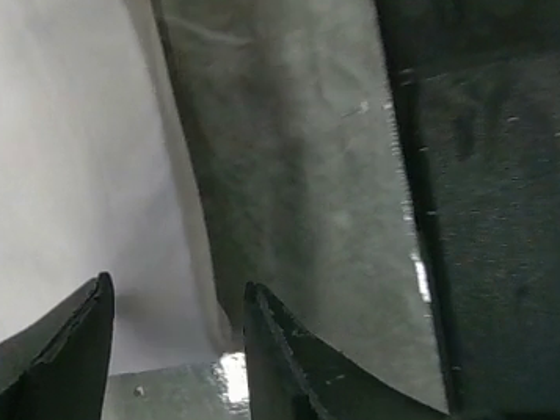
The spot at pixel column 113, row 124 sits 143mm from the camera.
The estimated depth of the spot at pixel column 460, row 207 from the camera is 154mm.
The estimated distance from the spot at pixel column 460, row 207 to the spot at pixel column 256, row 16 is 67mm.
